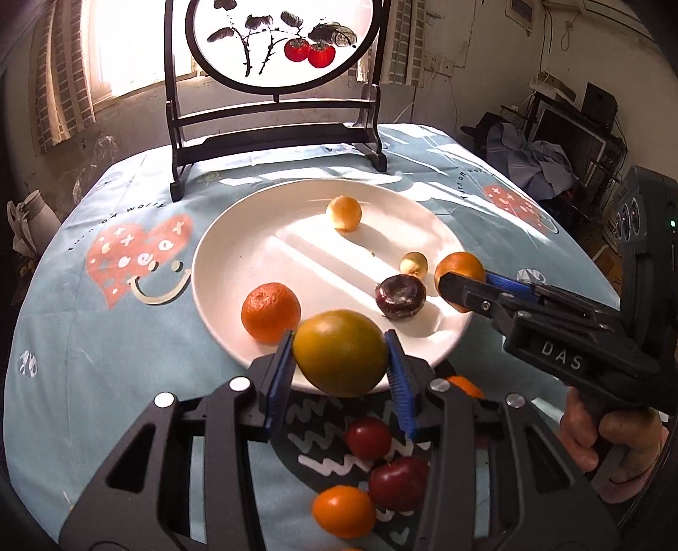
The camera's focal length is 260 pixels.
which is deeper the surface at (351,485) or the surface at (522,341)
Return JSON. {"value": "surface at (351,485)"}
Find the depth of the surface at (507,163). Use metres. A rough figure will do. Return JSON. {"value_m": 0.86}
Estimate the distance that separates the surface at (507,163) and the surface at (345,294). Use metres. A rough figure will do. Return JSON. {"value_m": 1.05}
delta depth the surface at (481,127) vs the surface at (345,294)? Use metres. A rough figure will do. Return JSON. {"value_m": 0.74}
Does the camera see the surface at (118,255) from a shorter distance than the surface at (326,417)? Return JSON. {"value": false}
What is the Euclidean distance between the surface at (351,485) and the surface at (326,417)? Use metres. A rough figure will do. Return JSON. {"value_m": 0.05}
